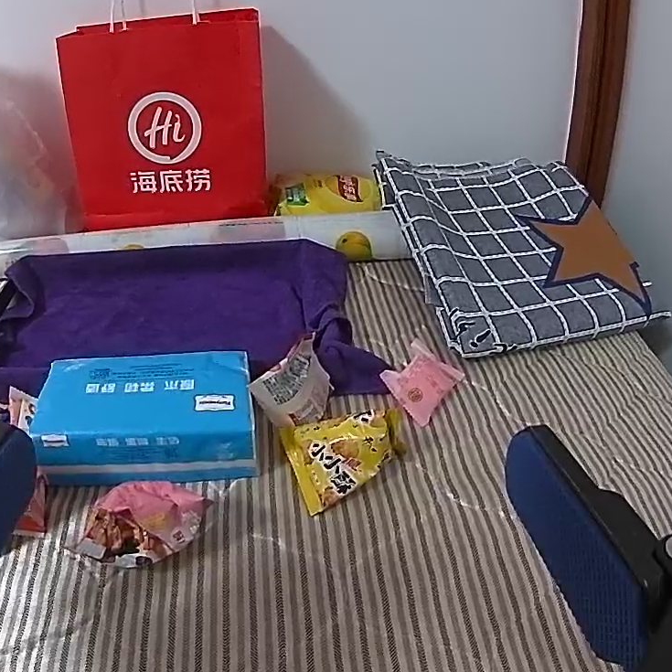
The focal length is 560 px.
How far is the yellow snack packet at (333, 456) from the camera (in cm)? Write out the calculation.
Physical span: about 7.6 cm
Opposite edges: (293, 473), (397, 432)
Span in pixels = sqrt((397 - 293)^2 + (473 - 432)^2) = 112 px
Depth = focal length * physical span / span in pixels = 560 * 7.6 / 112 = 38.0 cm
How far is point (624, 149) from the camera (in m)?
0.653
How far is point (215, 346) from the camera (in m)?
0.514
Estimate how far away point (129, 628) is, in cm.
27.6
